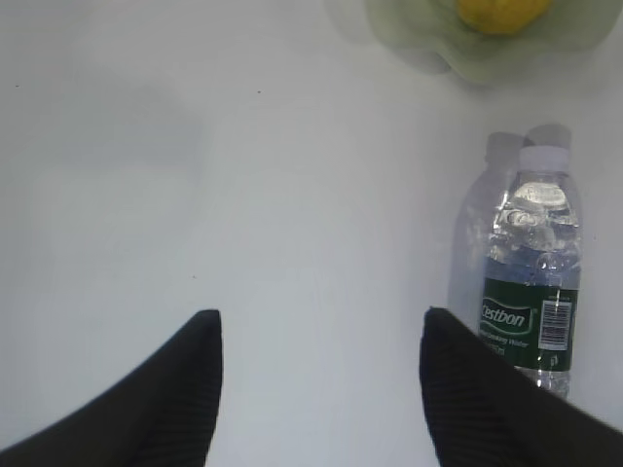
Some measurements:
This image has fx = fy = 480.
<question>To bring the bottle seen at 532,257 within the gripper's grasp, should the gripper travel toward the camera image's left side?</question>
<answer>no</answer>
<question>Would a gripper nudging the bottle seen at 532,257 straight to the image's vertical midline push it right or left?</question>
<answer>left</answer>
